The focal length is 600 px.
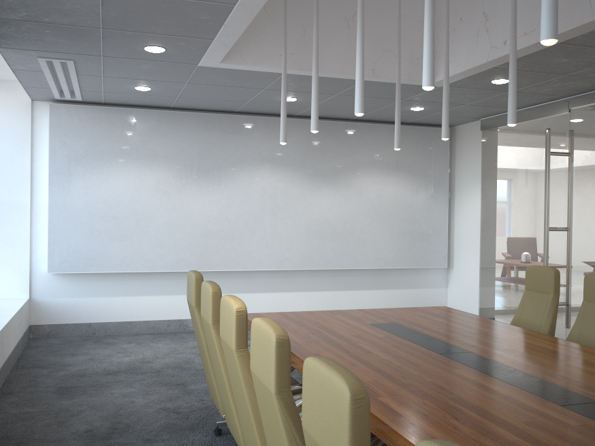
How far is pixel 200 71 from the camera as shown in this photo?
686cm

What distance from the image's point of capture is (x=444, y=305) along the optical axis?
10974 millimetres

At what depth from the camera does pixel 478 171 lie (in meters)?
10.1

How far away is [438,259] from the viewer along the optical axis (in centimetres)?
1068

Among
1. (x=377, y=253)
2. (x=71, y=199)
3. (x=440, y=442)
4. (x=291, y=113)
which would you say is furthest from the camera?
(x=377, y=253)

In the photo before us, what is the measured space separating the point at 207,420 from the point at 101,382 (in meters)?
1.79

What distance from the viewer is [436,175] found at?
10637 mm

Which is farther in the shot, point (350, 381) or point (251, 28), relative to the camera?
point (251, 28)

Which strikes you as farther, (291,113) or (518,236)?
(291,113)

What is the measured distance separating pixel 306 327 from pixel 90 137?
5.21 metres

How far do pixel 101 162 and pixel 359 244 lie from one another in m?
4.35

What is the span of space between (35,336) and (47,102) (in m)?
3.46

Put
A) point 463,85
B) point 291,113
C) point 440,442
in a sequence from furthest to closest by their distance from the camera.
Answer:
point 291,113, point 463,85, point 440,442

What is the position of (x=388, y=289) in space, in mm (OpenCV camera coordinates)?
(1598, 1161, 10630)

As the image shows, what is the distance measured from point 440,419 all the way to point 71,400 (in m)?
4.33

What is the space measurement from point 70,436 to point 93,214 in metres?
4.45

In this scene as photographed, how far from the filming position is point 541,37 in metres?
2.54

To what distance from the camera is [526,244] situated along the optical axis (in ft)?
29.2

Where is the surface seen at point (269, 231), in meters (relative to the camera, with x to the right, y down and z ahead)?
(-0.44, 0.13, 9.74)

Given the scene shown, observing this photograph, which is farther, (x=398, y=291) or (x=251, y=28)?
(x=398, y=291)

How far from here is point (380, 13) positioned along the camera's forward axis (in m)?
7.00

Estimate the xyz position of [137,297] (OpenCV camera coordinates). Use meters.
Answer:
(-2.47, 1.15, 9.34)

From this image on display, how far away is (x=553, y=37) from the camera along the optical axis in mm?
2515
